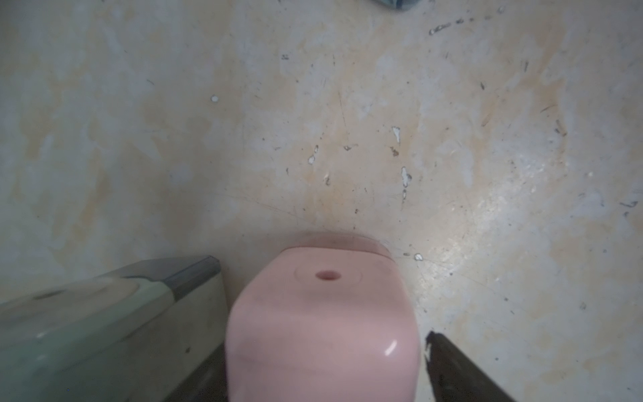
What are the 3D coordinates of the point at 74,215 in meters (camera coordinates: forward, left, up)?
(0.157, 0.177, -0.002)

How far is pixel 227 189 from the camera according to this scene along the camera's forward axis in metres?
0.145

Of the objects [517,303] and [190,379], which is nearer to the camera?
[190,379]

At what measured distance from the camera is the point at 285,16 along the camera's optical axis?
130mm

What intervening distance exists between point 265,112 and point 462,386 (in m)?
0.149

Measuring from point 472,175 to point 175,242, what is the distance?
194 millimetres

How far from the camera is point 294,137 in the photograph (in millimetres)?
137

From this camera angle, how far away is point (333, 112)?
13.3 cm

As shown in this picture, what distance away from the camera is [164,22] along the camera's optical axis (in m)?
0.135

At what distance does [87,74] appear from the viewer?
0.143m

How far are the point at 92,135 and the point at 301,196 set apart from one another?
14.4cm

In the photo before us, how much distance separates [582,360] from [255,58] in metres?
0.265

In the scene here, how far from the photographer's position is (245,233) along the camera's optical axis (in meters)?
0.148

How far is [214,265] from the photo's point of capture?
0.134 m

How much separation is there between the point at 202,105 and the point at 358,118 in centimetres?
9.7

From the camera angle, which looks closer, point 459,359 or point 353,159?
point 459,359

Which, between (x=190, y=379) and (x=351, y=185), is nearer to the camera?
(x=190, y=379)

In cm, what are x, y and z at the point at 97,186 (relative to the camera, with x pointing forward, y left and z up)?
(15.2, 15.6, 1.6)

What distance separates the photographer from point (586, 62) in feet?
0.390

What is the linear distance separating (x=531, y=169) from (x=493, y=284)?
2.61 inches

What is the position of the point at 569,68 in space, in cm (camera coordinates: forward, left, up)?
(12.0, -12.8, 7.2)
